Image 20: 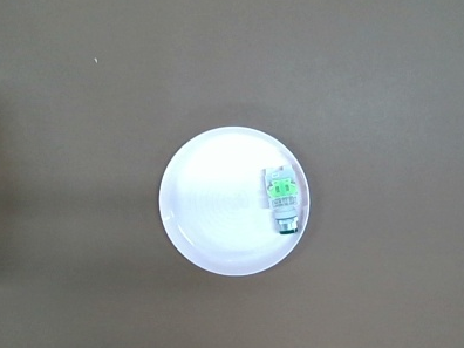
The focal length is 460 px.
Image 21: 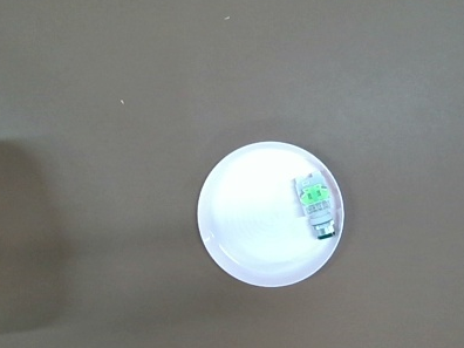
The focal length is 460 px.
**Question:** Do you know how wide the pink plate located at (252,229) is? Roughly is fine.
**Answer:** 7in

